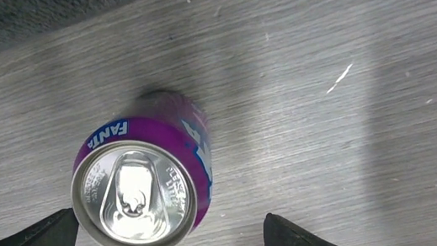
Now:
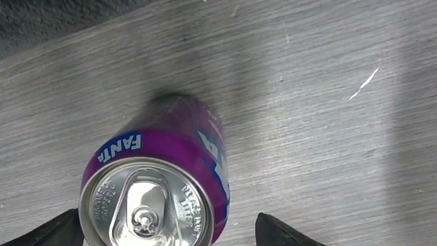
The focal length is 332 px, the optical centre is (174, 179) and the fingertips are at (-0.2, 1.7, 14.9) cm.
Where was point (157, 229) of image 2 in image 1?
[144, 209]
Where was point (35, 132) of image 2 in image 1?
[28, 129]
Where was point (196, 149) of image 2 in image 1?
[179, 134]
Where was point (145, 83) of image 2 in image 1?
[133, 81]
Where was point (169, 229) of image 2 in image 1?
[156, 210]
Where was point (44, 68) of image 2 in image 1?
[36, 67]
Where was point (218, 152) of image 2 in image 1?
[200, 138]
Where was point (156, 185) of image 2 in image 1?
[143, 168]
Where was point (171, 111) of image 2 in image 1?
[157, 104]
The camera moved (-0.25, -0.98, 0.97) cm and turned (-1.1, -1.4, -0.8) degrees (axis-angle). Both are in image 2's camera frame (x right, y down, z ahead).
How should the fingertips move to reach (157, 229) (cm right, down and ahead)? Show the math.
In image 1: (144, 209)
Lens distortion: small
Corrected for the turn = (144, 209) rotated by (1.1, 1.4, 0.8) degrees = (152, 202)
Disparity in y = 202 - 229 = -27 px
Pixels from centre = 202 - 179 = 23 px
Depth = (focal length * move down - pixels from centre * move ahead) / disparity = (332 * (-0.98) - 23 * 0.97) / (-27) = (-325.36 - 22.31) / (-27) = -347.67 / (-27) = 12.9 cm
Right of the camera = (x - centre x) * depth / focal length = (157 - 174) * 12.9 / 332 = -0.7 cm
Down from the camera = (y - centre y) * depth / focal length = (229 - 179) * 12.9 / 332 = 1.9 cm
Offset = (right, down, depth) - fingertips = (-0.7, 1.9, 12.9) - (-0.2, 1.7, 14.9) = (-0.5, 0.2, -2.0) cm
Would closing now pinch that exact spot? maybe
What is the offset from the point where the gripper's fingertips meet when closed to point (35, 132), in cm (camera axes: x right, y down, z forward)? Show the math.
In image 1: (28, 129)
Lens distortion: small
Corrected for the turn = (28, 129) rotated by (1.1, 1.4, 0.8) degrees = (38, 121)
Disparity in y = 121 - 132 = -11 px
Pixels from centre = 121 - 179 = -58 px
Depth = (focal length * move down - pixels from centre * move ahead) / disparity = (332 * (-0.98) - (-58) * 0.97) / (-11) = (-325.36 - (-56.26)) / (-11) = -269.1 / (-11) = 24.5 cm
Right of the camera = (x - centre x) * depth / focal length = (35 - 174) * 24.5 / 332 = -10.3 cm
Down from the camera = (y - centre y) * depth / focal length = (132 - 179) * 24.5 / 332 = -3.5 cm
Offset = (right, down, depth) - fingertips = (-10.3, -3.5, 24.5) - (-0.2, 1.7, 14.9) = (-10.1, -5.2, 9.6) cm
Would closing now pinch that exact spot? no
